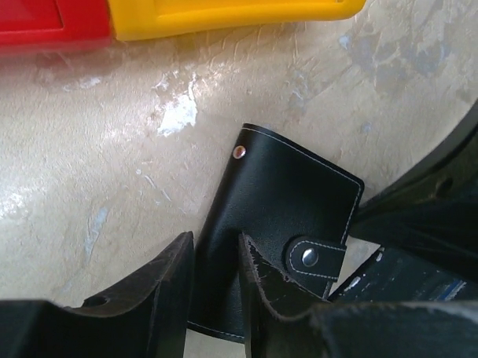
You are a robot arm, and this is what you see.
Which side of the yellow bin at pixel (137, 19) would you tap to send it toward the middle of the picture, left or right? left
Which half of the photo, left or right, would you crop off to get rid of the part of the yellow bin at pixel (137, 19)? left
